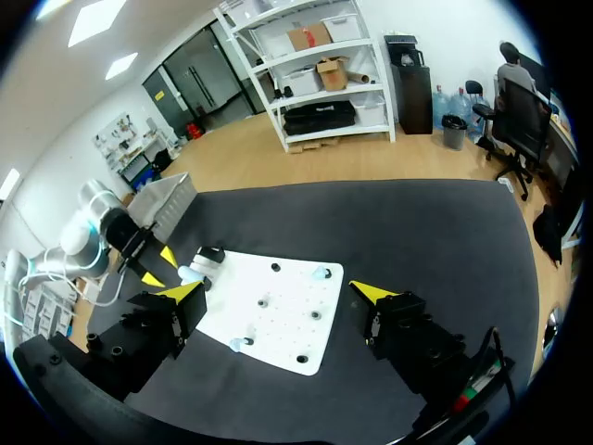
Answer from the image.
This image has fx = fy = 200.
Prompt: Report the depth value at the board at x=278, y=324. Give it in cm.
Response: 23.9 cm

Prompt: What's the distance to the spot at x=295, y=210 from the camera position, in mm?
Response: 377 mm

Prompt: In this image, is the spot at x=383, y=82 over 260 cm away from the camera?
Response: no

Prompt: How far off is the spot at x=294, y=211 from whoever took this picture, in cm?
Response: 37.7 cm

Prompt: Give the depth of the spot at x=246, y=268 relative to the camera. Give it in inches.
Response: 12.7 in

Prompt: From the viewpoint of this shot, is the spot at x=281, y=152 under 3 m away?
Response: yes

